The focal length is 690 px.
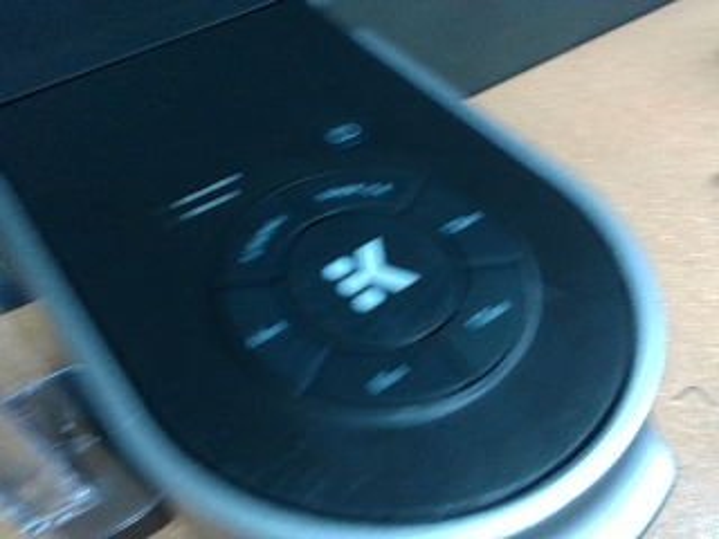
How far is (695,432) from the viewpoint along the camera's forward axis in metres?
0.45

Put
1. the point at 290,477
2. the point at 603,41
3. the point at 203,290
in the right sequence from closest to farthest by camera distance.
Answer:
the point at 290,477, the point at 203,290, the point at 603,41

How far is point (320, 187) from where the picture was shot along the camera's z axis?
16.3 cm

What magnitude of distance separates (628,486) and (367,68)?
0.13 meters

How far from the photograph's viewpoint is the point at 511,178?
6.50 inches

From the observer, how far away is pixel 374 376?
0.13 meters

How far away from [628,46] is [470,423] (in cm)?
69.2

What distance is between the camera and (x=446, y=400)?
129 millimetres

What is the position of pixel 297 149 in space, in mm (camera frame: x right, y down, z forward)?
(-18, -30, 172)

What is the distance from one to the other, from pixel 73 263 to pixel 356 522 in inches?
3.29

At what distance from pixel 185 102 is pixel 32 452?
0.14 meters

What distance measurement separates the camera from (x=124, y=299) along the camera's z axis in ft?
0.47

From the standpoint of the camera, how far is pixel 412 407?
12.8 centimetres

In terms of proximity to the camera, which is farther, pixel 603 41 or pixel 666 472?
pixel 603 41

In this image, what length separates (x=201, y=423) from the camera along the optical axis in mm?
126

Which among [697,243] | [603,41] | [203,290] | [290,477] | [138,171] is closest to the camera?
[290,477]

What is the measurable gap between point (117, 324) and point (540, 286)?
87 mm

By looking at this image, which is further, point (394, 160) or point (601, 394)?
point (394, 160)

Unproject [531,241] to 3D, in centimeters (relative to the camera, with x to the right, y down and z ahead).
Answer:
(3.6, -0.6, 15.2)

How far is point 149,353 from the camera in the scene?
136 mm

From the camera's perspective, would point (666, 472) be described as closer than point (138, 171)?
Yes

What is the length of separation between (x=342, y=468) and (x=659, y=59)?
2.296 feet

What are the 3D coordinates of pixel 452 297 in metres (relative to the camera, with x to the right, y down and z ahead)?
(0.017, 0.006, 0.143)
